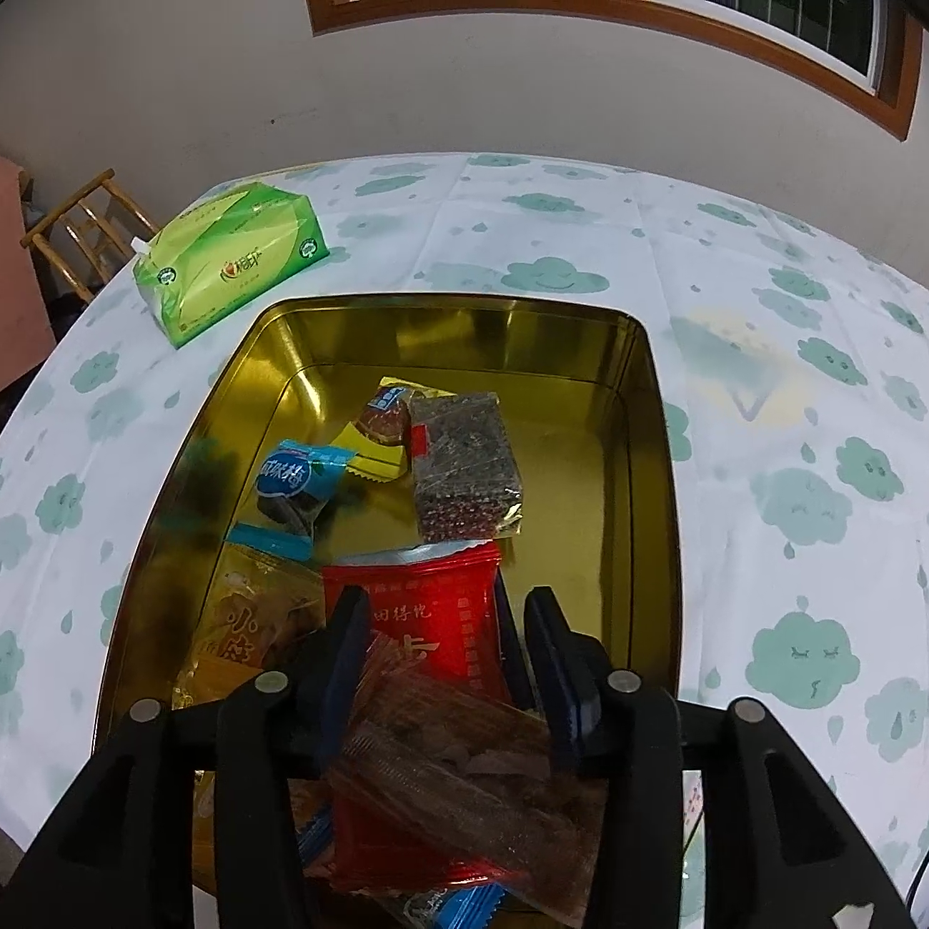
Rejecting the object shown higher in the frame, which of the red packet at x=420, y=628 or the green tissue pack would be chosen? the red packet
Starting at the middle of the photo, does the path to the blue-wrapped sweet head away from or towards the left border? towards
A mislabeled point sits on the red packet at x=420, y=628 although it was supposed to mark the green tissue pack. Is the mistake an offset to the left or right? right
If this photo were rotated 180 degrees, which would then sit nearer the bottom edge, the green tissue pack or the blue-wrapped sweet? the green tissue pack
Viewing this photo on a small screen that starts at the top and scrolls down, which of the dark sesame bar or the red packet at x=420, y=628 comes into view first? the dark sesame bar
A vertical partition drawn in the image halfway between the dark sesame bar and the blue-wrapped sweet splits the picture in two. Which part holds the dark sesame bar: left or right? right
